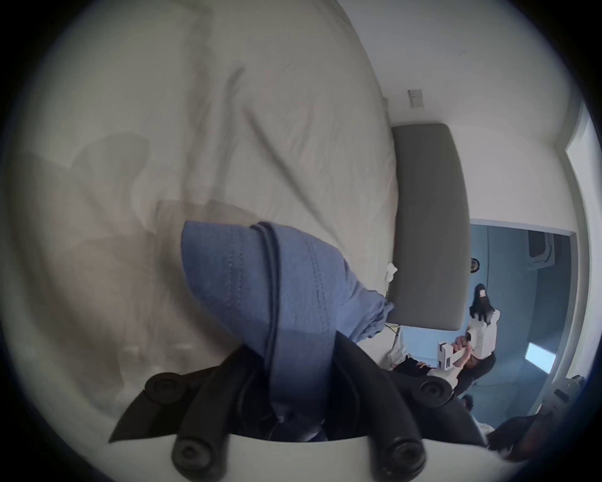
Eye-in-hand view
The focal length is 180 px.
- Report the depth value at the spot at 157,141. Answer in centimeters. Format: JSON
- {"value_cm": 8.2}
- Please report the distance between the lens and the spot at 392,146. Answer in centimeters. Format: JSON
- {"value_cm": 96.8}
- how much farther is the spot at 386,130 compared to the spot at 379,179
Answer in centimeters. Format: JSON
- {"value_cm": 23.7}
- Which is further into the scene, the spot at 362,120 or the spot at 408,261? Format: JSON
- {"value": "spot at 408,261"}
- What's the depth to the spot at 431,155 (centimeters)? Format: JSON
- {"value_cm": 93.7}
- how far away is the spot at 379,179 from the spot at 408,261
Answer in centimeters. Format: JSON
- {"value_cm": 62.0}
